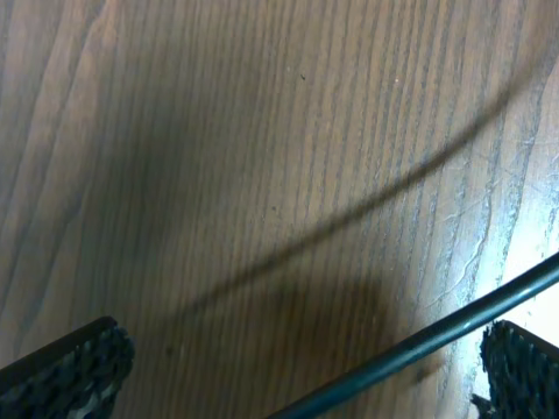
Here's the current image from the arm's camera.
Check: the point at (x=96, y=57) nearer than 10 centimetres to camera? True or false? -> False.
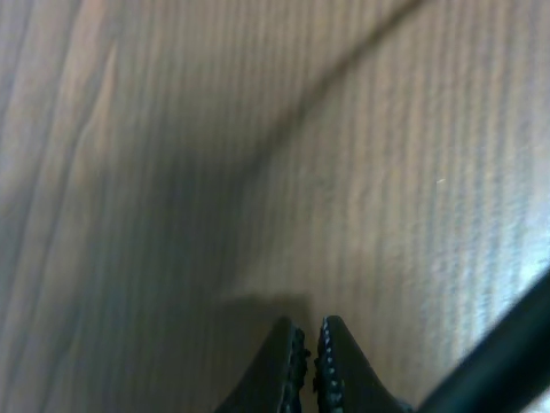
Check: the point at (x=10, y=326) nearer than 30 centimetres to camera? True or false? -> True.
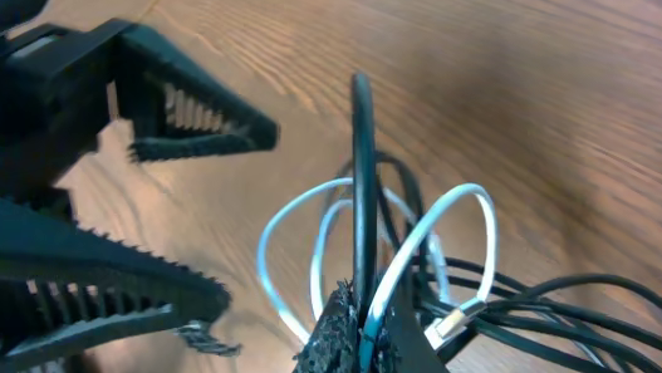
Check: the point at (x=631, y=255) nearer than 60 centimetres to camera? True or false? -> True.
